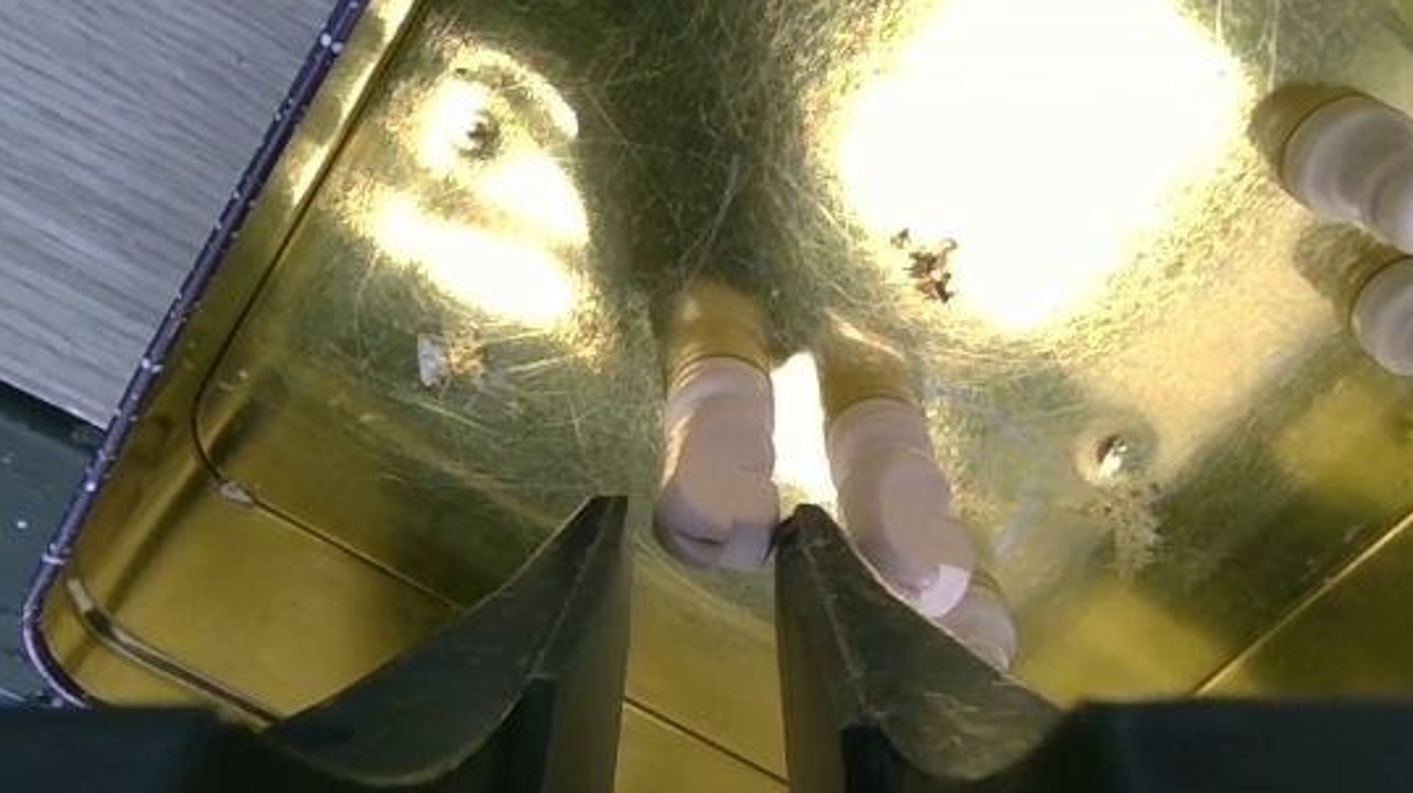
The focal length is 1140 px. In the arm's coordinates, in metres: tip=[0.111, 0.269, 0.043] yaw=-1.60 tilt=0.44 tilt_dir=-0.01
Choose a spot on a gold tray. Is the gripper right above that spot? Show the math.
Gold tray: at (812, 22)
Going straight down, the gripper lands at: (696, 527)
Error right in the picture ≈ 0.015 m
Error up in the picture ≈ 0.060 m
Picture right, in the arm's axes = (cos(yaw), sin(yaw)) = (cos(-1.60), sin(-1.60)) = (-0.029, -1.000)
Picture up, in the arm's axes = (-sin(yaw), cos(yaw)) = (1.000, -0.029)
Move = error right × picture right + error up × picture up = 0.015 × (-0.029, -1.000) + 0.060 × (1.000, -0.029) = (0.060, -0.017) m
Target = tip + move = (0.111, 0.269) + (0.060, -0.017) = (0.171, 0.252) m
Length of the move = √(0.060² + (-0.017)²) = 0.062 m
Lined up (within 0.02 m)? 0.062 ≥ 0.02, so no
